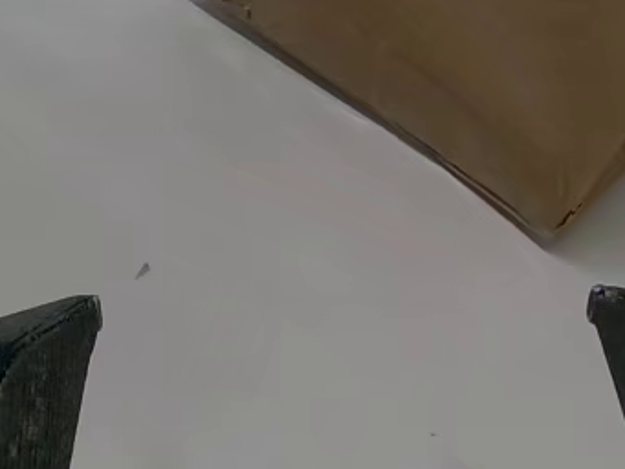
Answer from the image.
i need the depth for point <48, 323> -> 8.5 cm
Camera-to-point <470, 65> range? -> 24.7 cm
depth of point <402, 171> -> 27.0 cm
At what distance from the camera does point <563, 109> appear? -> 23.6 cm
Find the depth of point <407, 57>. -> 25.9 cm
